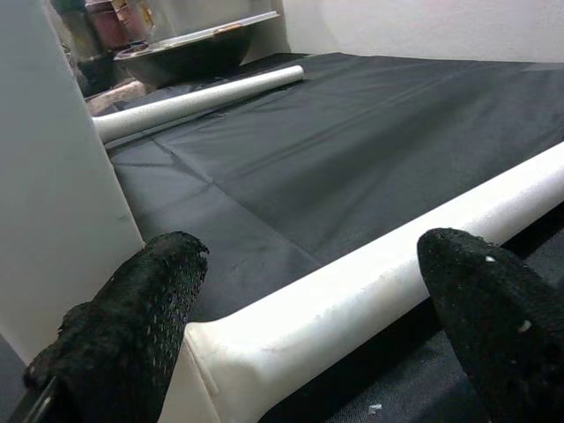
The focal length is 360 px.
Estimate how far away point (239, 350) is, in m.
0.12
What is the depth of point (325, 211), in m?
0.28
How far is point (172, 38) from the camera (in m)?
0.85
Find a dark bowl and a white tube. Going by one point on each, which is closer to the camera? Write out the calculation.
Dark bowl: at (169, 56), depth ≈ 86.1 cm
White tube: at (116, 125), depth ≈ 58.0 cm
Depths: 58.0 < 86.1
Answer: white tube
